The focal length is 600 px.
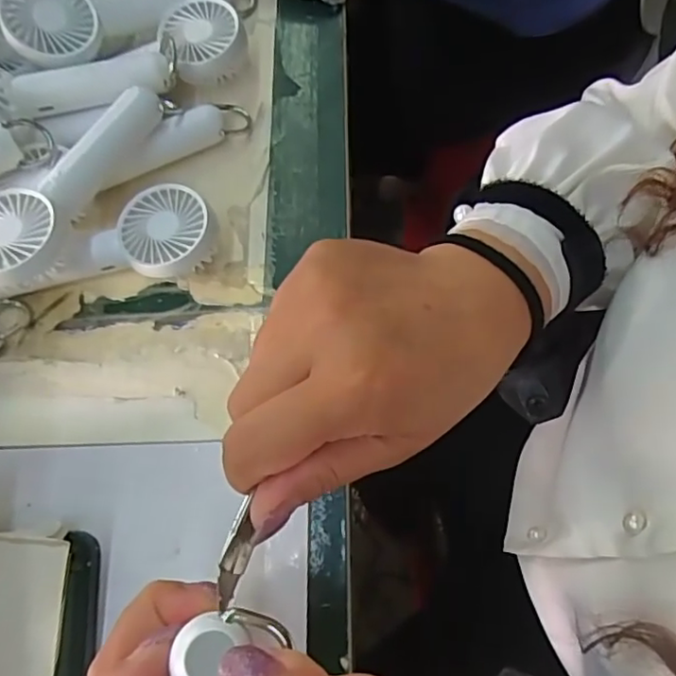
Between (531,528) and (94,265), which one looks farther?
(94,265)

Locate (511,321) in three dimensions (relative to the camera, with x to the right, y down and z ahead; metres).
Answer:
(0.065, -0.006, 0.219)

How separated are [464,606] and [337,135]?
393 millimetres

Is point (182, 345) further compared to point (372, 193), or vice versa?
point (372, 193)

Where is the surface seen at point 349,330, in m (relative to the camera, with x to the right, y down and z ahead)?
(0.004, -0.002, 0.189)

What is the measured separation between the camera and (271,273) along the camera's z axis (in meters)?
0.379

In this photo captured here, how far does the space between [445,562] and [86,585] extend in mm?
302

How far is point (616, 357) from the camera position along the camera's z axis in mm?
236

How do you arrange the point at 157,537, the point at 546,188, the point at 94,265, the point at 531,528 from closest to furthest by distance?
the point at 546,188 < the point at 531,528 < the point at 157,537 < the point at 94,265

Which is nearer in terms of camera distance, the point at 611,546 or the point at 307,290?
the point at 307,290

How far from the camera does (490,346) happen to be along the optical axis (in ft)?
0.698

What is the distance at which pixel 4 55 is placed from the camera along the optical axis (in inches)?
16.06

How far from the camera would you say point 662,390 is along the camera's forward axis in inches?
8.68

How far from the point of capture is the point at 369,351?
0.186 metres

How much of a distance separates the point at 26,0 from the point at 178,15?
9.1 cm

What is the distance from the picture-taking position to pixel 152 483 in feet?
1.136

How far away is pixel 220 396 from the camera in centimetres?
35.3

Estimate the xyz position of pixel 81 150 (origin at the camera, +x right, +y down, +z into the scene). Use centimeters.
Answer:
(-14.7, -10.7, 35.8)

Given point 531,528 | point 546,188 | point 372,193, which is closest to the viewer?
point 546,188

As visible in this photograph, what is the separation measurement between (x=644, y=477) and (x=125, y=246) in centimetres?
30.0

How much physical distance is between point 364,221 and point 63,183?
0.772 meters

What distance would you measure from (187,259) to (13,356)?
0.402ft

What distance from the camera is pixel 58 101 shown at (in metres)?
0.393
